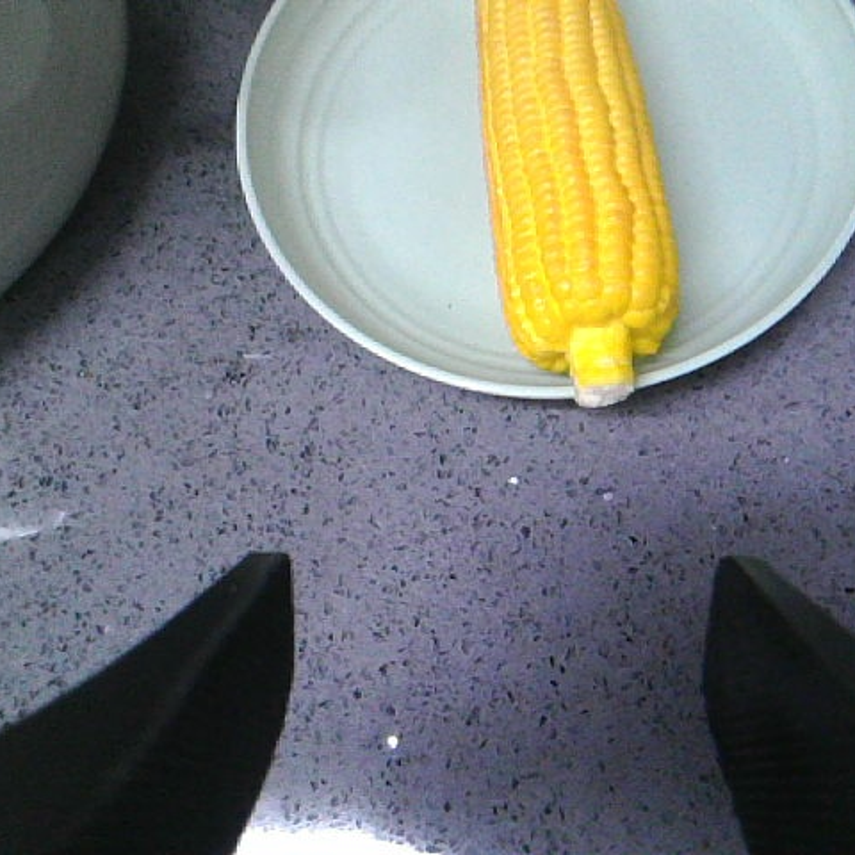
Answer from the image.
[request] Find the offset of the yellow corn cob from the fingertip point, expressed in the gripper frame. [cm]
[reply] 1.9 centimetres right, 3.5 centimetres up and 12.2 centimetres forward
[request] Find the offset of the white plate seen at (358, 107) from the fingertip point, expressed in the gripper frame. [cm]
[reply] 4.8 centimetres left, 5.6 centimetres up and 20.8 centimetres forward
